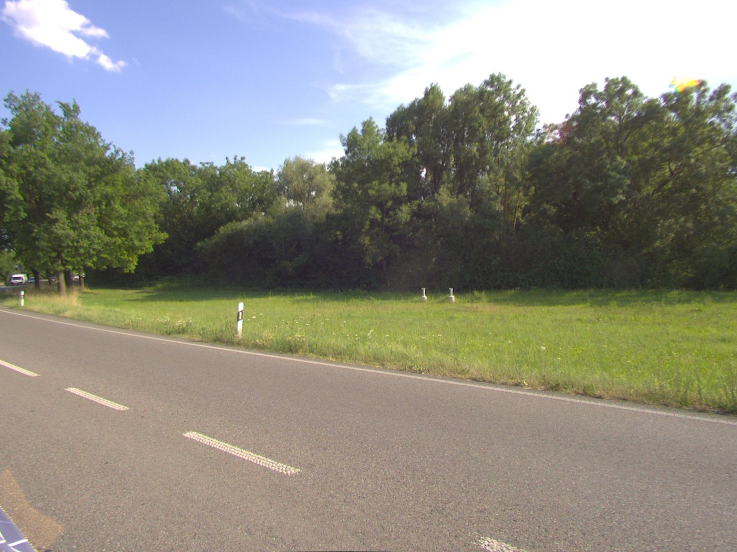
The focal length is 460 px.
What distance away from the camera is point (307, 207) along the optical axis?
61.9 metres

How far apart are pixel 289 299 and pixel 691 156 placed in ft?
99.9

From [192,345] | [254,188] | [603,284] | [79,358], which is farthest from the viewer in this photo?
[254,188]

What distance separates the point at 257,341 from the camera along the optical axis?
11.1 m

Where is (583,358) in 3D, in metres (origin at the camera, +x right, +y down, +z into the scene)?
(4.34, 1.62, 9.54)

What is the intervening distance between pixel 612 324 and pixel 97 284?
269ft

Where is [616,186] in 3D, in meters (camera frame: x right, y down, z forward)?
(16.40, -5.76, 31.38)

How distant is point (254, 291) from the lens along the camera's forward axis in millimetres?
48653

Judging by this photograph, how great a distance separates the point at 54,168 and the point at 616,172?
39.0 metres

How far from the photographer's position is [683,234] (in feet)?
103

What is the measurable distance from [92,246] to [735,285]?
4384 centimetres

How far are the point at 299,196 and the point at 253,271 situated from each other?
17.0 meters

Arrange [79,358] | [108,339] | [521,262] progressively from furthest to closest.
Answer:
[521,262] → [108,339] → [79,358]

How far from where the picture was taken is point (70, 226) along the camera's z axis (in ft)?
106

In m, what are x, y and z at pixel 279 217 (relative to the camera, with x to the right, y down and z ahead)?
(-11.57, -7.35, 58.76)

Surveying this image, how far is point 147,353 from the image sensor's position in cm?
978

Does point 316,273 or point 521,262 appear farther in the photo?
point 316,273

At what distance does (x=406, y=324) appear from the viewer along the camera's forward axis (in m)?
18.3

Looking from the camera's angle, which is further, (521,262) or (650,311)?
(521,262)

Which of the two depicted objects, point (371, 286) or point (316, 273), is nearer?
point (371, 286)

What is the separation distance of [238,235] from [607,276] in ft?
124

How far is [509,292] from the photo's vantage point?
3254cm

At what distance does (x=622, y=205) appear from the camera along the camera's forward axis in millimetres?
35778
